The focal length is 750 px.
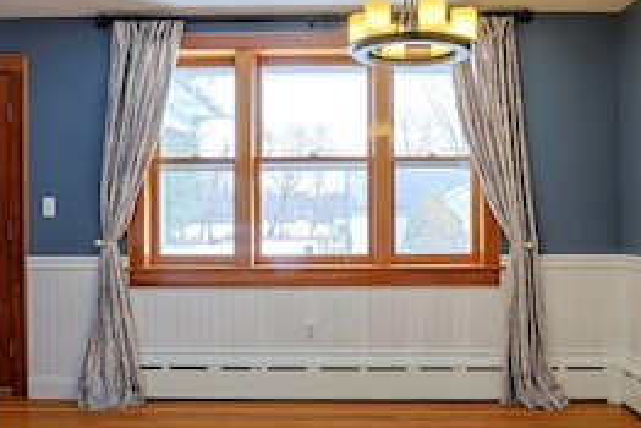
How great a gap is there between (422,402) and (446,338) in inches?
16.5

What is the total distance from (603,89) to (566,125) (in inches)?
12.8

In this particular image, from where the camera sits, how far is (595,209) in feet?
15.4

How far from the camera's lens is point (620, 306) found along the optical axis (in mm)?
4633

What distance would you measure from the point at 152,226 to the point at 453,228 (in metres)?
1.93

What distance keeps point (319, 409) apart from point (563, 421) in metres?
1.40

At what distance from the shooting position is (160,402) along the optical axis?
4.68 meters

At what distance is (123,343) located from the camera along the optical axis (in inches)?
182

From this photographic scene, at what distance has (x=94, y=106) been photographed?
477cm

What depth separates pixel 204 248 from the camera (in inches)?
191

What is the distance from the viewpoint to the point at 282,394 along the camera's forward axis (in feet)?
15.4

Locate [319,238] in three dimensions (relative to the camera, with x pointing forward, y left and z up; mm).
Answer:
(4809, 6, -157)

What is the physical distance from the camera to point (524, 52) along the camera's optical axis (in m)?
4.69

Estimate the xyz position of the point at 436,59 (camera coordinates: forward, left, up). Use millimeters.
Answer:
(3316, -516, 682)

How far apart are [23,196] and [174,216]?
95 centimetres

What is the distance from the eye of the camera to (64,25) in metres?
4.79

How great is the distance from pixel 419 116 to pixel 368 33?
173 centimetres

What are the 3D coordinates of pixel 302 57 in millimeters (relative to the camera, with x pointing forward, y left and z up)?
(4796, 115, 999)
